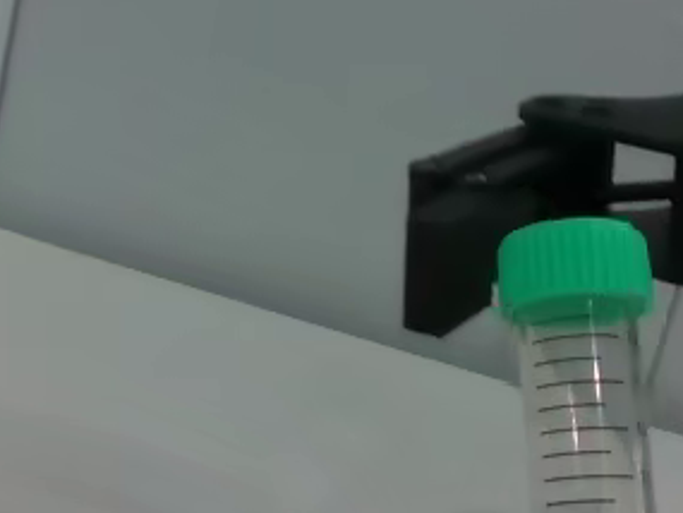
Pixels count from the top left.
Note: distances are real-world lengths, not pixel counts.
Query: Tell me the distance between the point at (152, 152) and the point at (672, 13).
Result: approximately 28.8 cm
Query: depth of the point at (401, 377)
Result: approximately 75.3 cm
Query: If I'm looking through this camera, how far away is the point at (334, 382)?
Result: approximately 72.7 cm
